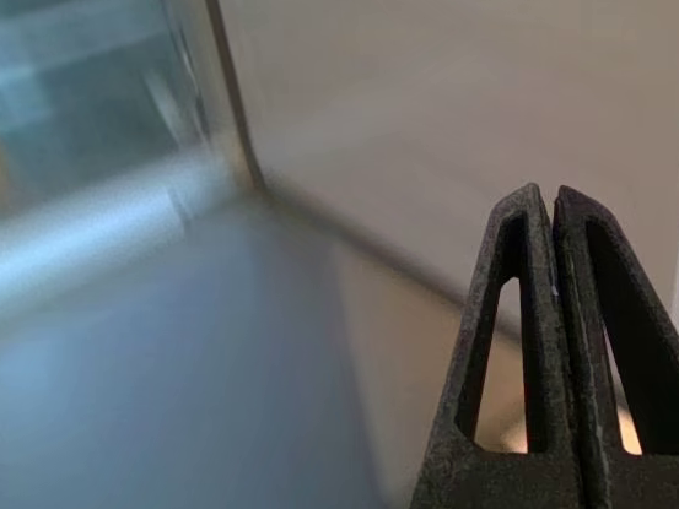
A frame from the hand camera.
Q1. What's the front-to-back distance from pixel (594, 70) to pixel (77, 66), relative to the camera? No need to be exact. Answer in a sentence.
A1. Pixel (77, 66) is farther by 39 cm.

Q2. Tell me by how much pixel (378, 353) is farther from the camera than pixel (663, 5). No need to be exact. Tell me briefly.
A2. Estimated 81 cm.

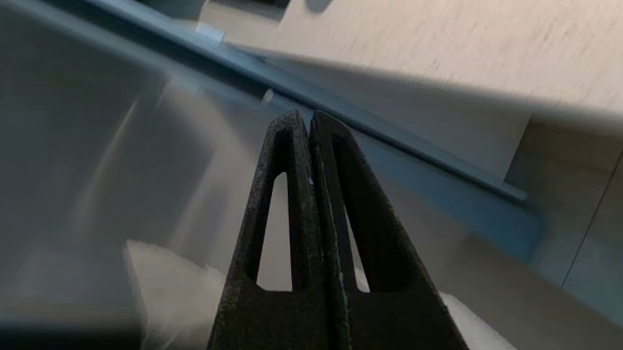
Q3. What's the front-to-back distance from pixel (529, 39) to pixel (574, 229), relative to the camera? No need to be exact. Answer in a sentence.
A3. Pixel (574, 229) is farther by 80 cm.

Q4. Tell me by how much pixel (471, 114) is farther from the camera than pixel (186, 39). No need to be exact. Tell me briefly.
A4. Estimated 45 cm.

